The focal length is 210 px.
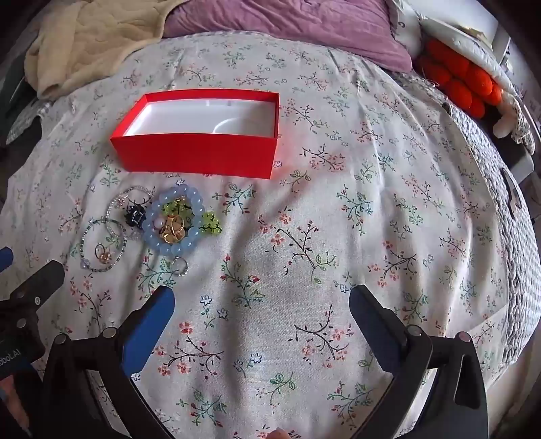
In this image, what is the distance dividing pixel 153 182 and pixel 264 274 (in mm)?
157

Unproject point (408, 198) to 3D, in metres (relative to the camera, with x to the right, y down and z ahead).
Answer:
(0.186, -0.038, 0.221)

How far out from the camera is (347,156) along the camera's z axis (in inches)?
9.40

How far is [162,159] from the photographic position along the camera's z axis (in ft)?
0.642

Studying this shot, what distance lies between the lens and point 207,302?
0.534 feet

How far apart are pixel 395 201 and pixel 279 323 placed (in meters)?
0.195

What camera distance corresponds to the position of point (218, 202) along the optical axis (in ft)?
0.661

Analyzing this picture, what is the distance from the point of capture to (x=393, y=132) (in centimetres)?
27.3

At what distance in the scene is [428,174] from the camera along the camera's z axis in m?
0.245

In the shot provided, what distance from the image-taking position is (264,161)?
0.647ft

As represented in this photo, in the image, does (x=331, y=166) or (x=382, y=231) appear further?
(x=331, y=166)

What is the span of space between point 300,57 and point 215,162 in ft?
1.084

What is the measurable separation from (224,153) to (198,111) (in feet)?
0.270

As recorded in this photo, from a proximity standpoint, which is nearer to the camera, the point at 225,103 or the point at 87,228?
the point at 87,228

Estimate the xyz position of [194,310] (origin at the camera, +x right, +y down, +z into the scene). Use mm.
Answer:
(-59, 69, 157)

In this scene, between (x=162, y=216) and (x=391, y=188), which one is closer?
(x=162, y=216)

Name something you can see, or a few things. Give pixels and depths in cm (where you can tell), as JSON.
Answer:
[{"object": "purple pillow", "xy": [287, 23]}, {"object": "blue bead bracelet", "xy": [154, 241]}, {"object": "floral sheet", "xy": [338, 219], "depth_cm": 20.2}]

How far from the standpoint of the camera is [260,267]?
177 millimetres
